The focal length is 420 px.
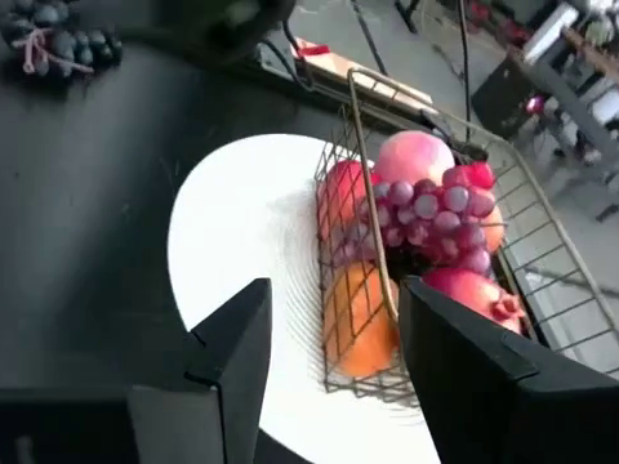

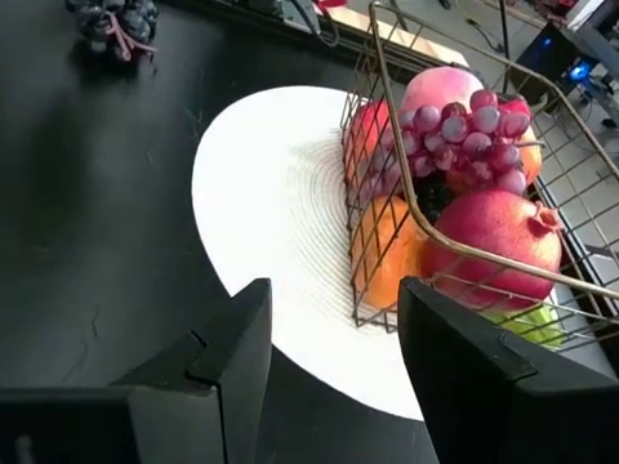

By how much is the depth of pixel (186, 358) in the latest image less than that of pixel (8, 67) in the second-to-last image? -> 288 mm.
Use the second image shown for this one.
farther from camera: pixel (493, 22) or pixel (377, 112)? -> Pixel (493, 22).
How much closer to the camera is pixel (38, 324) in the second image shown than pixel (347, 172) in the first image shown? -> 174 mm.
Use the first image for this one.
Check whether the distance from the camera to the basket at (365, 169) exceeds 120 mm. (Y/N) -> Y.
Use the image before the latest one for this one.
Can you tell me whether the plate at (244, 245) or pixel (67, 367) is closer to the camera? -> Pixel (67, 367).
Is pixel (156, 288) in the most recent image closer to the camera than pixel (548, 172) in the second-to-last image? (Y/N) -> Y.
